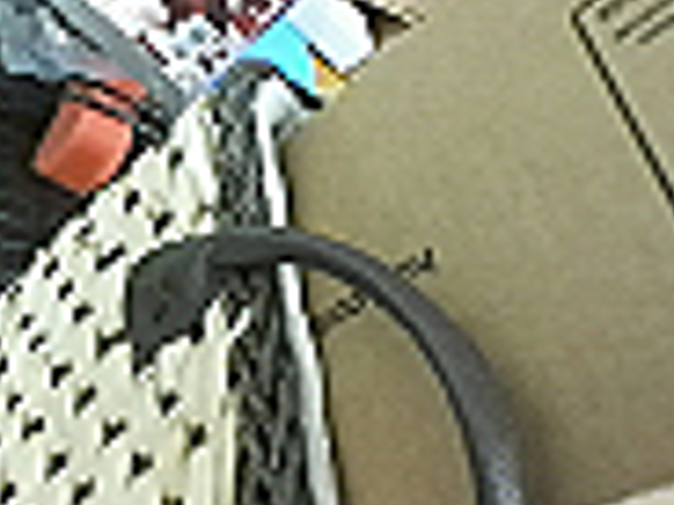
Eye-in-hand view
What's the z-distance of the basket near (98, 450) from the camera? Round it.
20 cm from the camera.
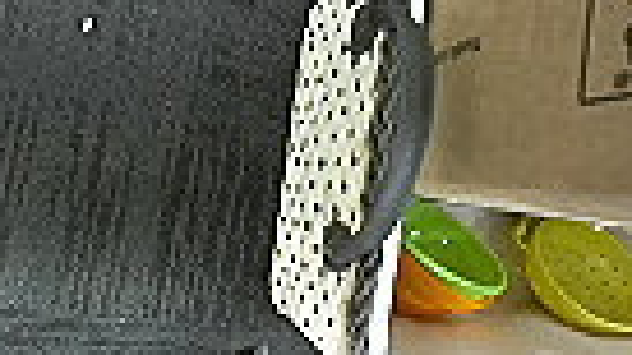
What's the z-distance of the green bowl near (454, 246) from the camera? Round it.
37 cm from the camera.
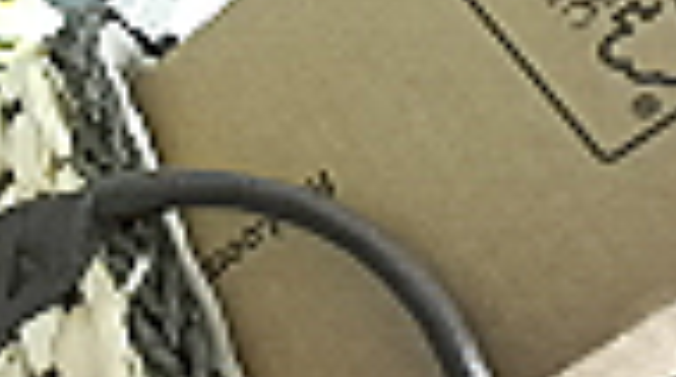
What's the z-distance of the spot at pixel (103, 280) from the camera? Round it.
14 cm from the camera.
